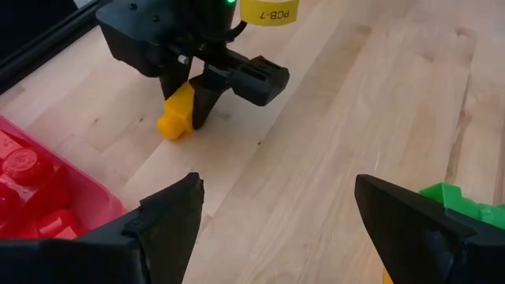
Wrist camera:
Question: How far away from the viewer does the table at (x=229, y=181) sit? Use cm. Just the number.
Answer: 26.5

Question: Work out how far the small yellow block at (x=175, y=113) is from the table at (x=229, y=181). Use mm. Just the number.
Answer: 90

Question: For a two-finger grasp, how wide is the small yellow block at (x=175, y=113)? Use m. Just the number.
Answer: 0.030

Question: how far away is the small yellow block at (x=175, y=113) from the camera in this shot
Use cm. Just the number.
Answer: 26.6

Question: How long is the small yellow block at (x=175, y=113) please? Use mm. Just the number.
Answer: 53

